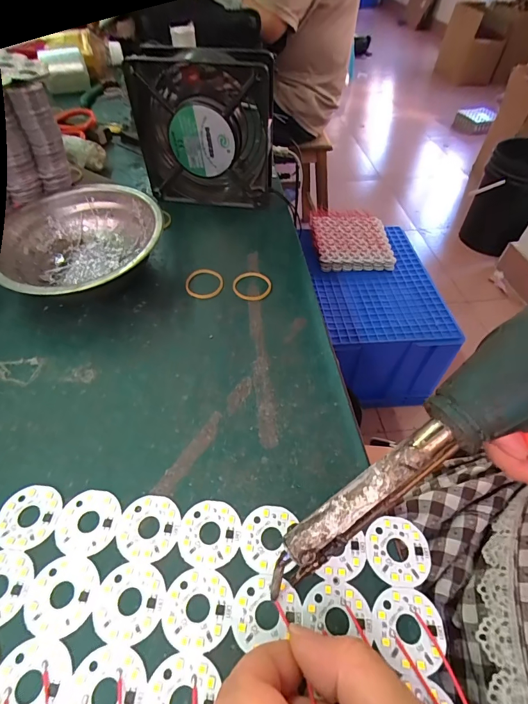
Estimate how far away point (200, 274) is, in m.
0.300
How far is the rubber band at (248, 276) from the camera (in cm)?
30.0
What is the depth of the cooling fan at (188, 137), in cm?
34.4
